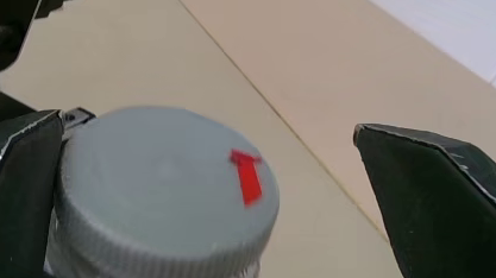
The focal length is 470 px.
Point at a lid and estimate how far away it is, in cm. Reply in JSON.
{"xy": [168, 196], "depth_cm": 9.0}
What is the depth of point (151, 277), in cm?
8.1
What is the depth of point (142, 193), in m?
0.090
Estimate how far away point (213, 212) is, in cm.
8.8
